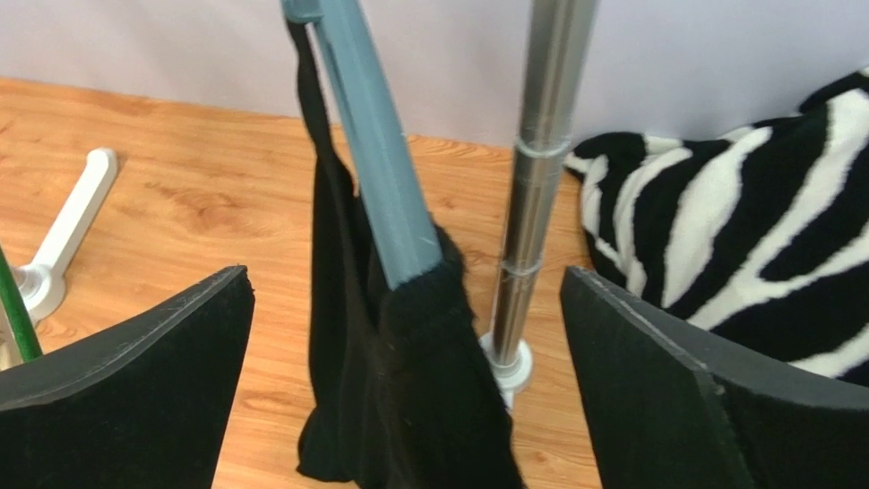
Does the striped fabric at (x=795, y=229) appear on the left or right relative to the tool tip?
right
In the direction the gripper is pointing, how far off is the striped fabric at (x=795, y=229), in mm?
170mm
